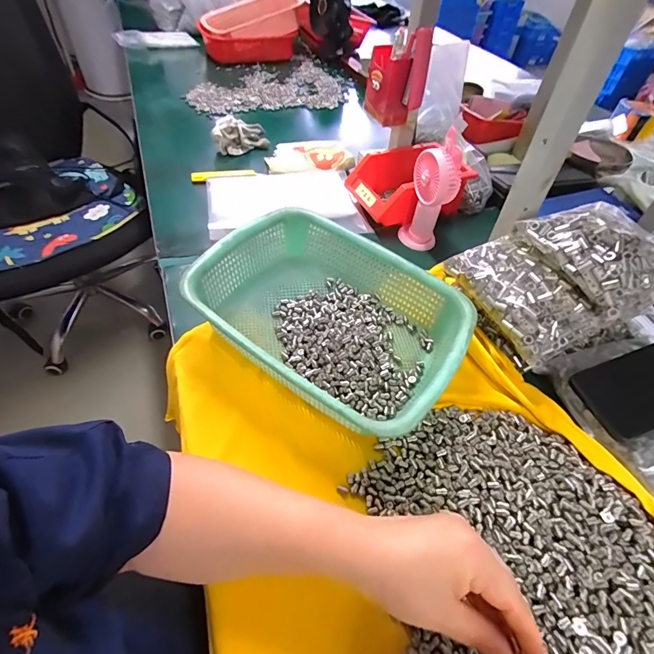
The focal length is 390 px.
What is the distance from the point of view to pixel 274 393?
1.405 ft

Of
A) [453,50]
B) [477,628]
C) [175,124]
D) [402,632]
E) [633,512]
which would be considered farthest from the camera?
[175,124]

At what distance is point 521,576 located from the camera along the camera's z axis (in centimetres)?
32.0

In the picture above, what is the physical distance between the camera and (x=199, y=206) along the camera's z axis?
0.663m

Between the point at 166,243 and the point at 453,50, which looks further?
the point at 453,50

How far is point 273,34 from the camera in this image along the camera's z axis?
3.832ft

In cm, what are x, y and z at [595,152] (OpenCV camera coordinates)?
(57.3, -37.3, 81.4)

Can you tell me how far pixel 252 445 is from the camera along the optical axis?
40.1cm

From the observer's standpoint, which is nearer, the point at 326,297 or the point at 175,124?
the point at 326,297

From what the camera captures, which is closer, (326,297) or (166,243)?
(326,297)

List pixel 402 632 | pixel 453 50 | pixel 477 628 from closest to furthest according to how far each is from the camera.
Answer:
pixel 477 628 < pixel 402 632 < pixel 453 50

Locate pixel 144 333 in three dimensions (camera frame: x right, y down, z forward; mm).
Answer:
(-646, 21, 1392)

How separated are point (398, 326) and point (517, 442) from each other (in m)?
0.184

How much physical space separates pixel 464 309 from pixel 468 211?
32.9 centimetres

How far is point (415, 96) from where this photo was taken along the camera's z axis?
0.595m

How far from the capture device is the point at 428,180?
552 mm

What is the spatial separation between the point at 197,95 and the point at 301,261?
2.371 ft

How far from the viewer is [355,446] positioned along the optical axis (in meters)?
0.402

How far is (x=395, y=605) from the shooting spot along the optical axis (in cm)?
25.4

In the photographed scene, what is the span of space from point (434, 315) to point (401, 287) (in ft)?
0.182

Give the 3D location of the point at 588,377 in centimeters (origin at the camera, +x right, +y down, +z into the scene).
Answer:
(28.5, 5.5, 42.2)

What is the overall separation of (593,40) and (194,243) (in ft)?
1.709

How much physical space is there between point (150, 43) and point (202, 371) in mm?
1323
